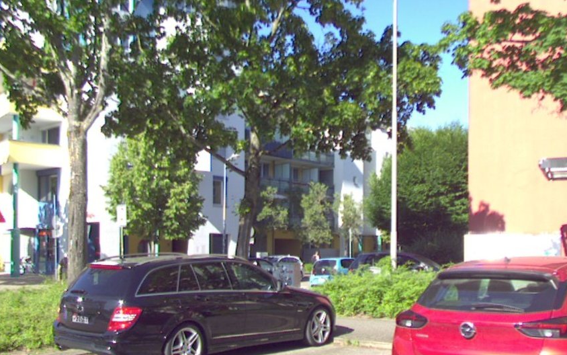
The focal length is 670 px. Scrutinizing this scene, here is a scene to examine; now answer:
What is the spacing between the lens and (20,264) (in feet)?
130

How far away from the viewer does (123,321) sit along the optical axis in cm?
769

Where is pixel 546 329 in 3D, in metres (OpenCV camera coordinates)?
(1.96, 1.10, 5.00)

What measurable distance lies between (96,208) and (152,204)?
5.28m

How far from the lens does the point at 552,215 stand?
73.3ft

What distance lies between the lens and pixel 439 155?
27548 millimetres

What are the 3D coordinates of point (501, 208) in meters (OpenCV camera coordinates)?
(7.50, 1.04, 23.42)

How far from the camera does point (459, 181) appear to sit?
87.6ft

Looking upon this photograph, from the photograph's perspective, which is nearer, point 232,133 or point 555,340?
point 555,340

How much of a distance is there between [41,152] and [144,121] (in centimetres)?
2166

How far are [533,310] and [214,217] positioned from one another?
1534 inches

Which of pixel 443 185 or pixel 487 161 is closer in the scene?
pixel 487 161

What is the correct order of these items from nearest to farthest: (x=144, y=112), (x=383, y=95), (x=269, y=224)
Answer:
(x=383, y=95) → (x=144, y=112) → (x=269, y=224)

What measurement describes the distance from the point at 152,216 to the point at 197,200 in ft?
8.33

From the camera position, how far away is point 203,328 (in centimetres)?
841

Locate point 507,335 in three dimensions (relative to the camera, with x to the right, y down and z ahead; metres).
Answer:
(1.70, 1.18, 5.09)

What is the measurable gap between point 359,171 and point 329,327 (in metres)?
50.1

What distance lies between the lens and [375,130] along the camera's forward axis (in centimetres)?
1924

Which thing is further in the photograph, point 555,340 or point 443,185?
point 443,185

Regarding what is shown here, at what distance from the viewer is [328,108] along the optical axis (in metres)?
17.3

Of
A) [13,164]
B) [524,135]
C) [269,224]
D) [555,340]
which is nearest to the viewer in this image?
[555,340]

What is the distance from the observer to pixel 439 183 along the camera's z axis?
2743 cm

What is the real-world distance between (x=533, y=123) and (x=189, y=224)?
18659 millimetres
